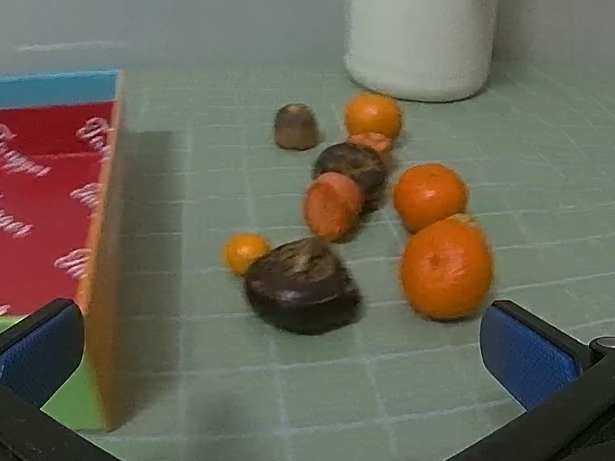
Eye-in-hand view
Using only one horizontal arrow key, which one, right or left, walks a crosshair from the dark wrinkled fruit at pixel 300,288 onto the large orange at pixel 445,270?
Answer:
right
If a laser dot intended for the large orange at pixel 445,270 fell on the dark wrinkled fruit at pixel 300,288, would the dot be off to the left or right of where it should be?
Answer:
left
